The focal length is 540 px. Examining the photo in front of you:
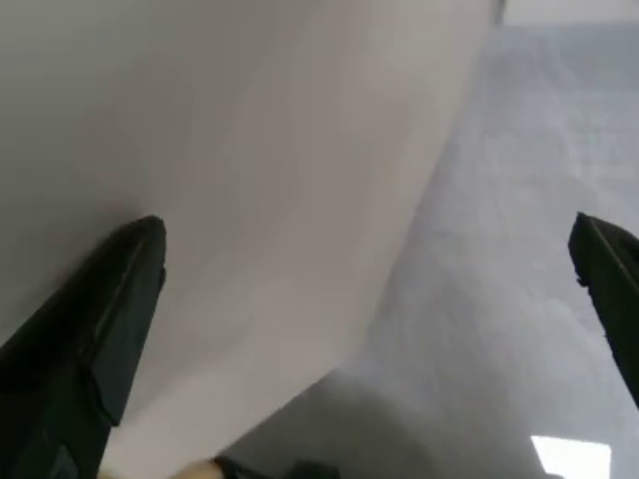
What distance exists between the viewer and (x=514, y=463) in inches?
25.20

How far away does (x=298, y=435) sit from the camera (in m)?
0.721

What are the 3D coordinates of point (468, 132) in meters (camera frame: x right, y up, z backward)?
(0.185, 0.132, -0.663)

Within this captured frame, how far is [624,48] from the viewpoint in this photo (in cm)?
62.2

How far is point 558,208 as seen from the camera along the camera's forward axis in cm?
63.3

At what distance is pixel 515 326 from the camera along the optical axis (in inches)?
25.23

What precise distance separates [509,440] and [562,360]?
11.6 centimetres

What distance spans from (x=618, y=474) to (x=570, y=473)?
51 mm

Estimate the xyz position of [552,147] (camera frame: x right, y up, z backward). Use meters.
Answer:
(0.280, 0.110, -0.639)

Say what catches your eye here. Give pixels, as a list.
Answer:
- white door (136, 113)

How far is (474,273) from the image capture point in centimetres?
65.7

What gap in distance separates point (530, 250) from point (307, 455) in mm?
393

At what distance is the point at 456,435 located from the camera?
65.9 centimetres

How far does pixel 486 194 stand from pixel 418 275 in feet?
0.426

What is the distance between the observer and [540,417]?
2.072ft
